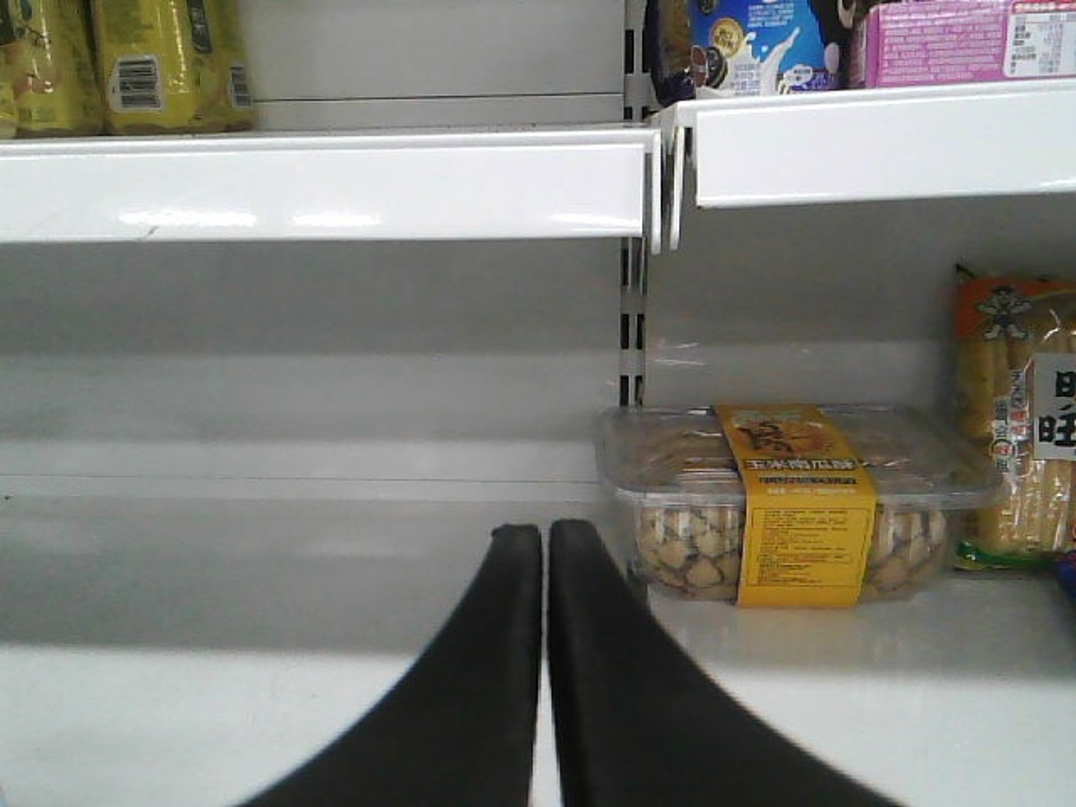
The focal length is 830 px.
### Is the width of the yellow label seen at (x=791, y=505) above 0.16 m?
No

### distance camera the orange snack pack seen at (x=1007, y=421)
About 0.545 m

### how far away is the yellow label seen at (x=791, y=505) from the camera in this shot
About 0.477 m

